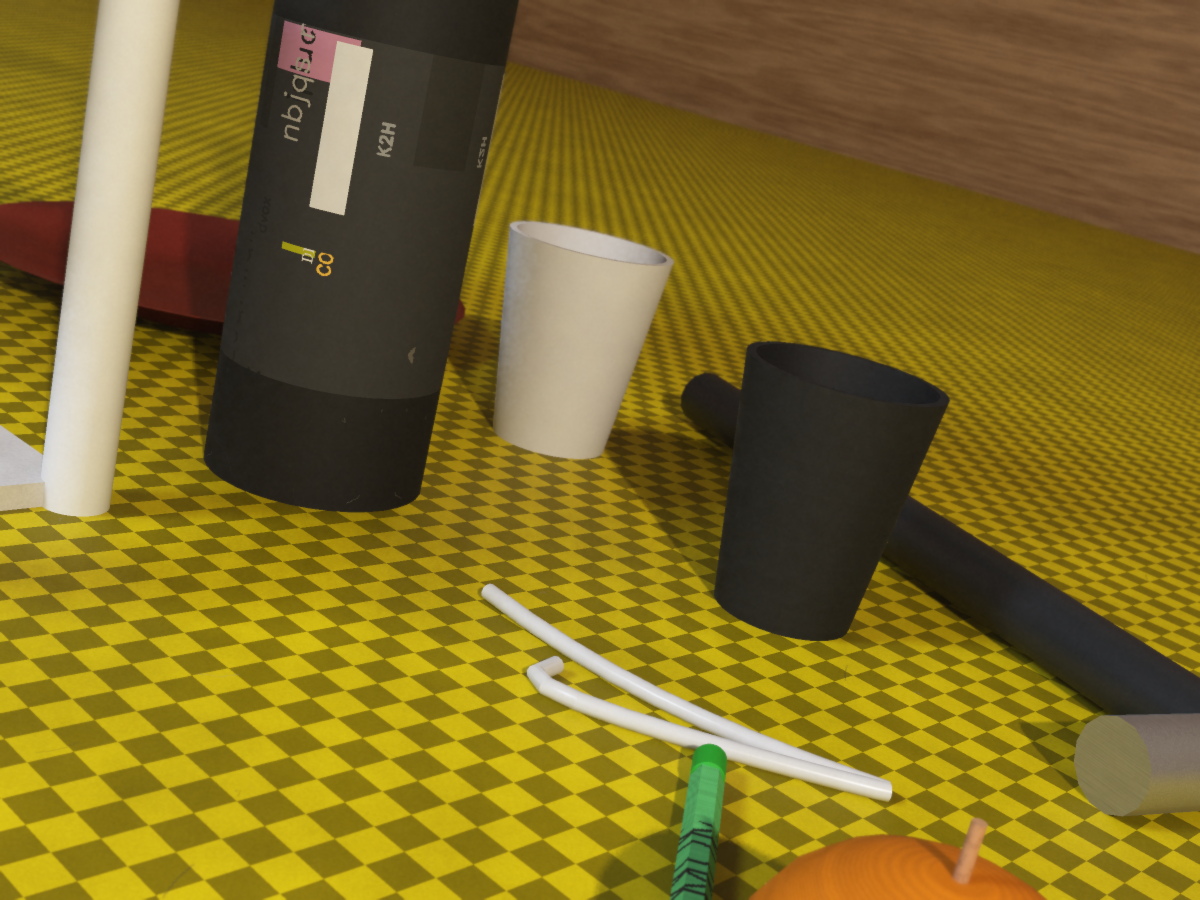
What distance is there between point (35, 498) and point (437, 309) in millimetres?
137

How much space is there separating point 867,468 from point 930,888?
0.764ft

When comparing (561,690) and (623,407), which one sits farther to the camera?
(623,407)

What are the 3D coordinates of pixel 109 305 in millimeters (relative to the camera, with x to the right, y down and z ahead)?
(-139, -41, 417)

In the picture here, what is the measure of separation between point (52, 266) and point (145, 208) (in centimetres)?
29.1

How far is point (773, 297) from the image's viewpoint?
3.670 ft

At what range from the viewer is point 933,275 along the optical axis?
4.866 feet

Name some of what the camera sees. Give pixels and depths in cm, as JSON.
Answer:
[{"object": "cup", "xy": [817, 484], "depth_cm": 44.8}]

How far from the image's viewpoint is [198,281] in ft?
2.402

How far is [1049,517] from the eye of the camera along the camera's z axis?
683mm

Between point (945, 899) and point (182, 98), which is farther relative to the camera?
point (182, 98)

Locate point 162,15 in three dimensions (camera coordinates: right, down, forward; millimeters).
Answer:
(-118, -117, 397)

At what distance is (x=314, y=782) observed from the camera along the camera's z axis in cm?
32.5

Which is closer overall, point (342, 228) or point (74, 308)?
point (74, 308)

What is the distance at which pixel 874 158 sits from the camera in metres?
3.195

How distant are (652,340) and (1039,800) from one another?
501mm

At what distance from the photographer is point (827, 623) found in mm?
469

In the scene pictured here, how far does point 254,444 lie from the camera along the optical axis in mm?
479
